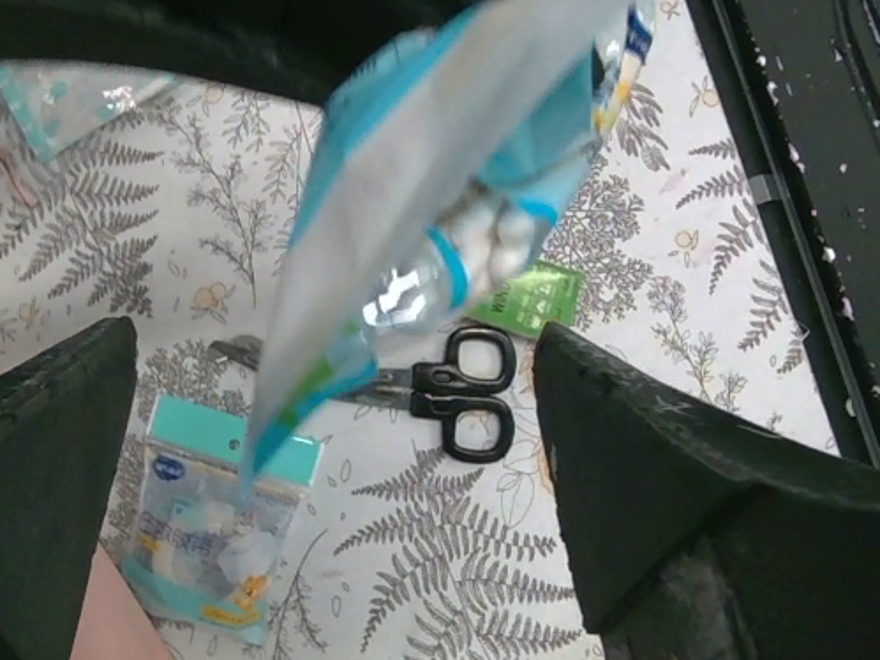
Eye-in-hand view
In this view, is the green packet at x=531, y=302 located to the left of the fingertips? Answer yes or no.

no

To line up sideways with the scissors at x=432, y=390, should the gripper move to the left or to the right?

right

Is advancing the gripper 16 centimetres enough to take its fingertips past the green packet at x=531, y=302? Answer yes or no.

yes

